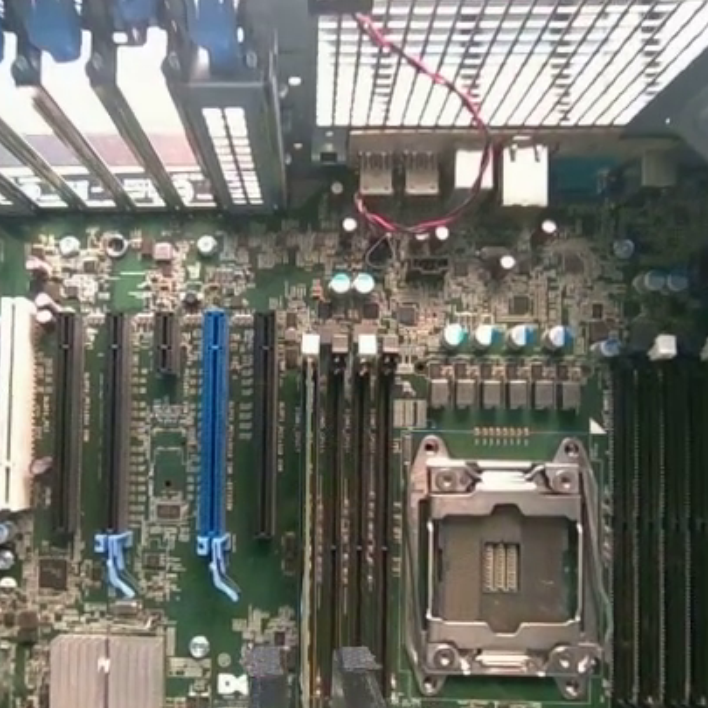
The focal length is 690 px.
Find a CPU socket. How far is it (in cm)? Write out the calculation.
Pixel: (506, 577)
Opposite edges: (502, 675), (508, 460)
Span in the image = sqrt((508 - 502)**2 + (675 - 460)**2) = 215 px
Actual span ~ 8.5 cm
Distance from the camera = focal length * actual span / span in the image = 690 * 8.5 / 215 = 27.3 cm
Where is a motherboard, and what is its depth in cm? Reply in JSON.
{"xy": [303, 434], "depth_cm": 28.3}
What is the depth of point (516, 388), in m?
0.276
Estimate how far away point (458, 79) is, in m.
0.215
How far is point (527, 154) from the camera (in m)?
0.256
